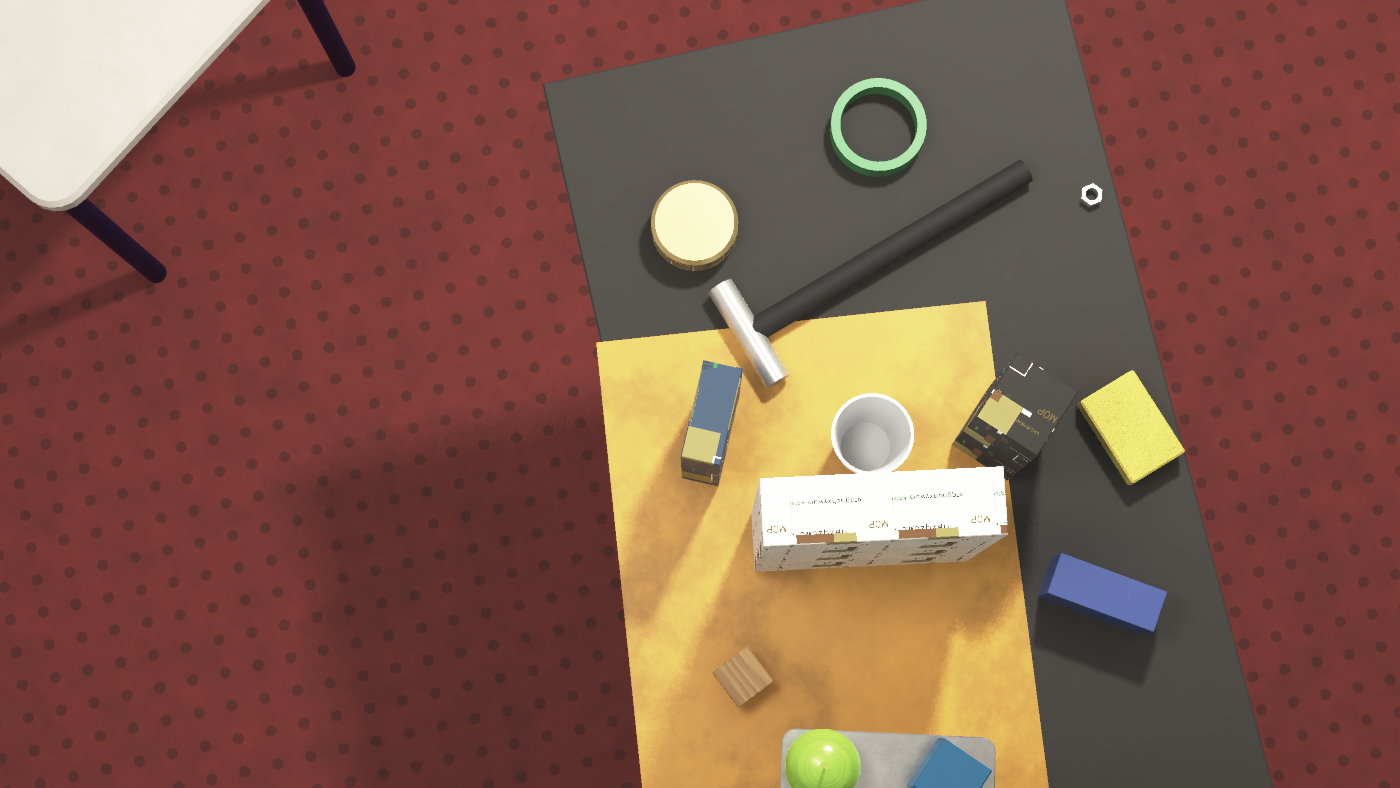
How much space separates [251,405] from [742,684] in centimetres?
112.5

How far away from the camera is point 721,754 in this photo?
211.7cm

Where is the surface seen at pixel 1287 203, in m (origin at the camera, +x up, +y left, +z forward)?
(0.259, -0.798, 3.018)

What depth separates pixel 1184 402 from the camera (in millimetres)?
2977

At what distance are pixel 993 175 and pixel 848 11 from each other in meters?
0.933

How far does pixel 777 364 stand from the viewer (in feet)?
7.049

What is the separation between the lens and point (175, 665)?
115.04 inches

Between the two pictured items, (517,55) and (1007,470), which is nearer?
(1007,470)

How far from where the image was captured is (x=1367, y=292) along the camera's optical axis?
300.0cm

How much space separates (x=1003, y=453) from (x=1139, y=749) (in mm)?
325

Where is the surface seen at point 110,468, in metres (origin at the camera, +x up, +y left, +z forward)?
(-0.099, 0.785, 2.961)

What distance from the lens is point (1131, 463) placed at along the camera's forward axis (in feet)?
6.987

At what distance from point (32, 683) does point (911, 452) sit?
1.360 metres

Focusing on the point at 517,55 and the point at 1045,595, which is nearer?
the point at 1045,595

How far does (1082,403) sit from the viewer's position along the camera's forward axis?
2139mm

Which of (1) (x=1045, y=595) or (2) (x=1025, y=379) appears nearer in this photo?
(2) (x=1025, y=379)

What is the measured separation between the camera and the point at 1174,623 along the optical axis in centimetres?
213.6
